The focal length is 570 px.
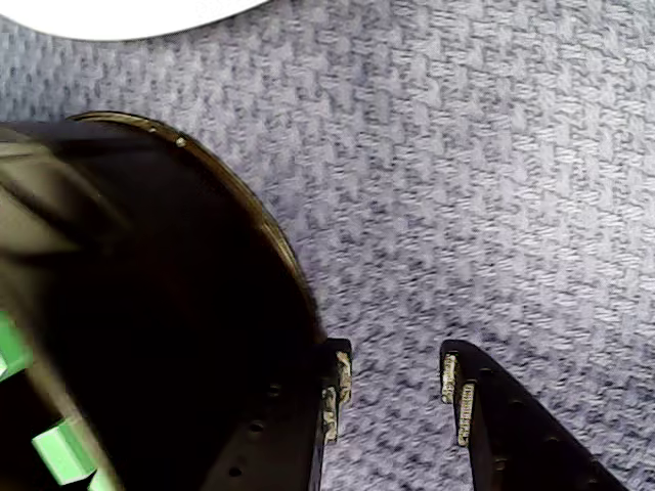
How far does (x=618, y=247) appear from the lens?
0.386 feet

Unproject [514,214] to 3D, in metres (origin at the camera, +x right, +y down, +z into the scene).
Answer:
(0.034, -0.006, 0.126)

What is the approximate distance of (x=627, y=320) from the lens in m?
0.12

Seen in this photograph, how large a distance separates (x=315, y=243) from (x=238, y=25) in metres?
0.06

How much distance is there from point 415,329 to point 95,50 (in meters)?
0.14

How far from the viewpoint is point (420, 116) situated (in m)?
0.13

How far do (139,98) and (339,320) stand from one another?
9.5 cm

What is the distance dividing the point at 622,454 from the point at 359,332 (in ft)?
0.27

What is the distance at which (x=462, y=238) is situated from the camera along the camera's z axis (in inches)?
5.25

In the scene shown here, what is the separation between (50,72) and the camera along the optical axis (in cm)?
17.9

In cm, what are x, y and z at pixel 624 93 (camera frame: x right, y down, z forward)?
(5.6, -3.3, 10.7)

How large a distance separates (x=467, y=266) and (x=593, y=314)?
3.4 centimetres

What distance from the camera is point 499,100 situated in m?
0.12

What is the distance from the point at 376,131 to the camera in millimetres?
134

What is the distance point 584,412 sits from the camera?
132mm

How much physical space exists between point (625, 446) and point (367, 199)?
0.10m

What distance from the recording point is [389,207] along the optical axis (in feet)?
0.46

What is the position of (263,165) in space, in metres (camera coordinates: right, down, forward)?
(-0.028, -0.021, 0.150)
